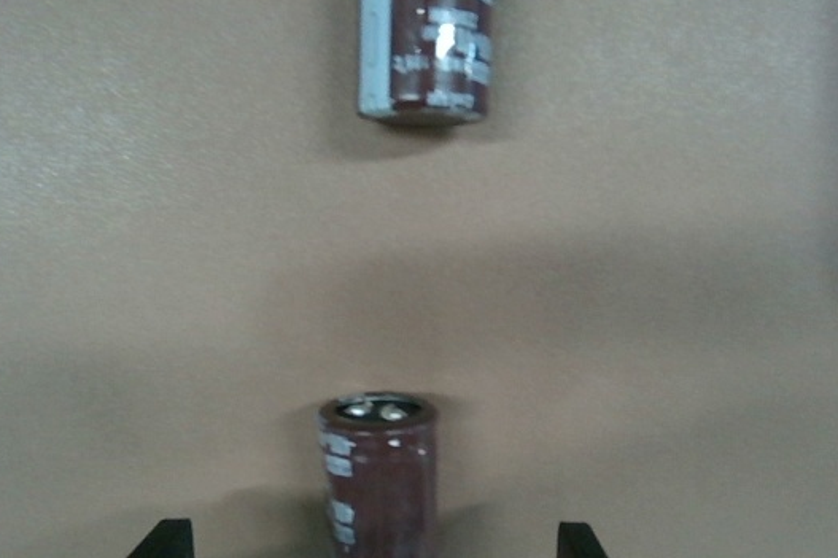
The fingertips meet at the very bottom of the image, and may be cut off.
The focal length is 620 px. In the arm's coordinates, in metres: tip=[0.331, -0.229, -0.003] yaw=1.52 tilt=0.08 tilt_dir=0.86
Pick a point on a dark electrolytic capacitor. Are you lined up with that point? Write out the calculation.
Dark electrolytic capacitor: pixel (377, 531)
Going straight down, the gripper lands at: (375, 556)
Gap right in the picture ≈ 0.001 m
Gap up in the picture ≈ 0.017 m
Picture right, in the arm's axes = (cos(yaw), sin(yaw)) = (cos(1.52), sin(1.52)) = (0.051, 0.999)
Picture up, in the arm's axes = (-sin(yaw), cos(yaw)) = (-0.999, 0.051)
Move = gap right × picture right + gap up × picture up = 0.001 × (0.051, 0.999) + 0.017 × (-0.999, 0.051) = (-0.017, 0.002) m
New position = tip + move = (0.331, -0.229) + (-0.017, 0.002) = (0.314, -0.227) m
Distance to move = √((-0.017)² + 0.002²) = 0.017 m
Lined up (within 0.02 m)? 0.017 < 0.02, so yes
